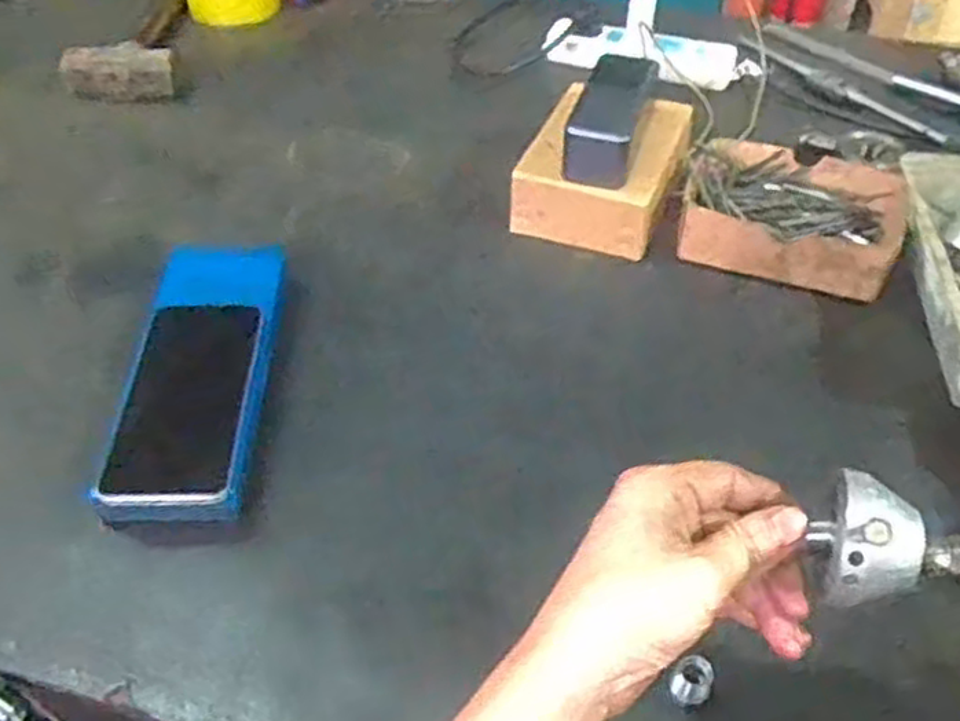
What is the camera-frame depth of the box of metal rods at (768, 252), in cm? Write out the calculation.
Edges: (683, 197), (902, 247)
Real span across the view ≈ 19.0 cm
Span in the image = √((902 − 683)² + (247 − 197)²) = 225 px
Focal length ≈ 890 px
Depth = focal length × real span / span in the image = 890 × 19.0 / 225 = 75.2 cm
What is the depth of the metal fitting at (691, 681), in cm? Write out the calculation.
Edges: (691, 654), (691, 708)
Real span across the view ≈ 2.8 cm
Span in the image = 708 − 654 = 54 px
Depth = focal length × real span / span in the image = 890 × 2.8 / 54 = 46.1 cm
